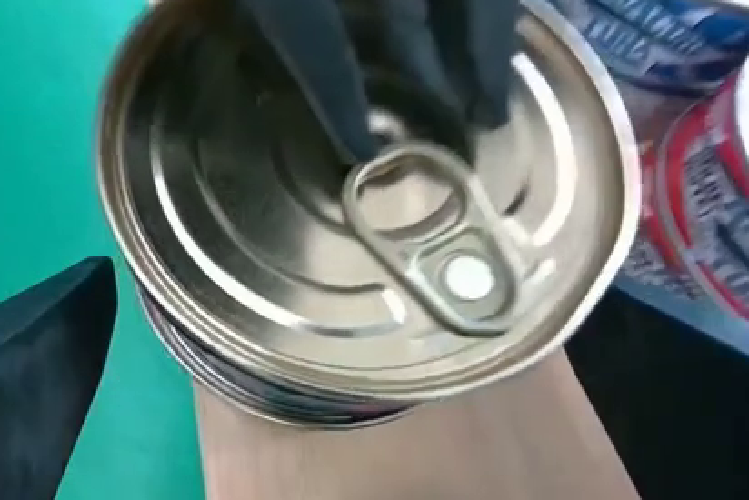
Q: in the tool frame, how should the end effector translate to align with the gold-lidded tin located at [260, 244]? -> 0.6 inches to the left / 0.6 inches up
